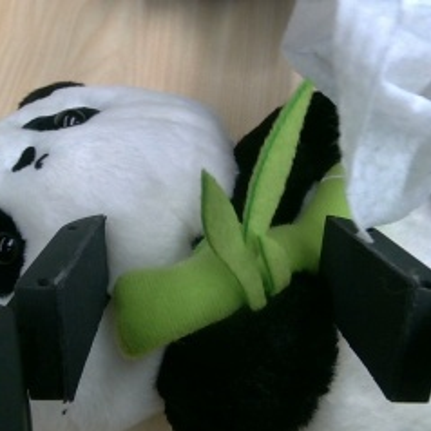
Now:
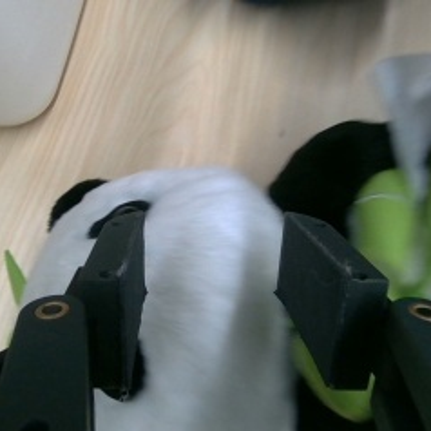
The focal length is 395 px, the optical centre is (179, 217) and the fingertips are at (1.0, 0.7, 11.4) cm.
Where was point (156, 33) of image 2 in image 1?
[69, 21]
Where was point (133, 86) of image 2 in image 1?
[45, 78]
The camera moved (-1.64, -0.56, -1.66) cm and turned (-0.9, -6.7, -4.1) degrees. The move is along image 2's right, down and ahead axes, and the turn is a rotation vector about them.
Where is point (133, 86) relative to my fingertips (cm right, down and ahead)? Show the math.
Same point in image 1: (45, 78)
Lens distortion: small
With the camera's turn undone = (45, 78) rotated by (0.9, 6.7, 4.1) degrees = (104, 68)
Parallax in x = 104 - 133 = -29 px
Pixels from centre = 104 - 179 = -75 px
Depth = (focal length * move right - pixels from centre * move ahead) / parallax = (395 * (-1.64) - (-75) * (-1.66)) / (-29) = (-647.8 - 124.5) / (-29) = -772.3 / (-29) = 26.6 cm
Right of the camera = (x - centre x) * depth / focal length = (133 - 179) * 26.6 / 395 = -3.1 cm
Down from the camera = (y - centre y) * depth / focal length = (86 - 217) * 26.6 / 395 = -8.8 cm
Offset = (right, down, depth) - fingertips = (-3.1, -8.8, 26.6) - (1.0, 0.7, 11.4) = (-4.1, -9.5, 15.2) cm
Between the fingers? no
